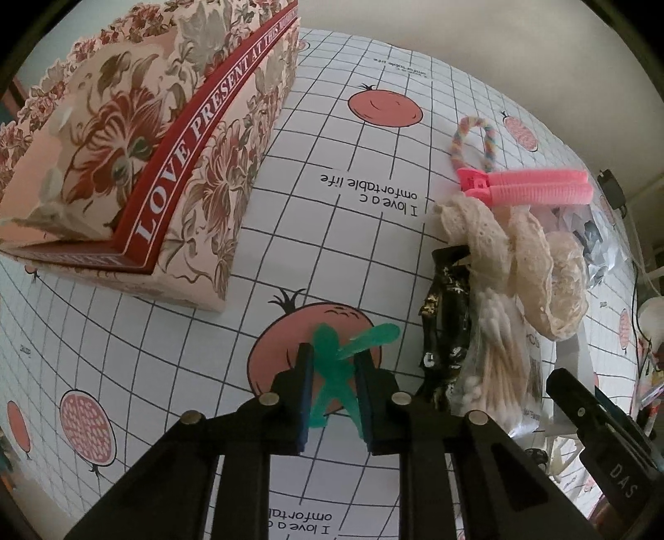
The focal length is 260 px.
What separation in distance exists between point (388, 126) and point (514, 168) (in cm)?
14.2

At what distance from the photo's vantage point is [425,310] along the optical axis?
0.367ft

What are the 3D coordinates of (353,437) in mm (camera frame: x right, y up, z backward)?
(13, -83, -121)

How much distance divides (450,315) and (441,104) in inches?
9.04

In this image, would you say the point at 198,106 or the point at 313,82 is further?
the point at 313,82

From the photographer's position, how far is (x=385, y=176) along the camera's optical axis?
6.40 inches

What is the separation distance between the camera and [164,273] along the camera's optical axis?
65 mm

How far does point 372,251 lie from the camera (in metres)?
0.147

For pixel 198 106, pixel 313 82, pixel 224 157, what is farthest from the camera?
pixel 313 82

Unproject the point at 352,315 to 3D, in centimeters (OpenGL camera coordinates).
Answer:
(1.2, -1.6, -13.7)

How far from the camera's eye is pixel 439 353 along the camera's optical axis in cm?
10.9

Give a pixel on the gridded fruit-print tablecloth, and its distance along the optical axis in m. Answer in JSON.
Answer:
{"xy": [353, 233], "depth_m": 0.149}

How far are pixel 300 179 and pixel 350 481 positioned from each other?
0.614ft

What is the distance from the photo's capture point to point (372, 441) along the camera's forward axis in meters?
0.062

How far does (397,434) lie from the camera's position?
6.2 cm

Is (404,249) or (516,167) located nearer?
(404,249)

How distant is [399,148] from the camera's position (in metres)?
0.171

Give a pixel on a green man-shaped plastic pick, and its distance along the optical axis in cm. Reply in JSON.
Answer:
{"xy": [336, 374], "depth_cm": 11.8}

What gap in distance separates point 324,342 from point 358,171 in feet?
0.375
